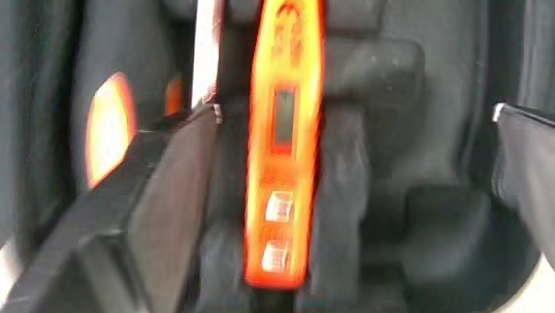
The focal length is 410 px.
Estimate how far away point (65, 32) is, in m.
0.09
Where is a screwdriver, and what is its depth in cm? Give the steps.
Position in the image: (288, 62)
Endpoints: (253, 66), (323, 70)
Size in the image = √((323 - 253)² + (70 - 66)²) = 70 px
True size ≈ 1.7 cm
Depth = focal length · true size / size in the image = 410 · 1.7 / 70 = 10.0 cm
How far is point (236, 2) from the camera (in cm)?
9.9
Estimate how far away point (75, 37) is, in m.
0.09
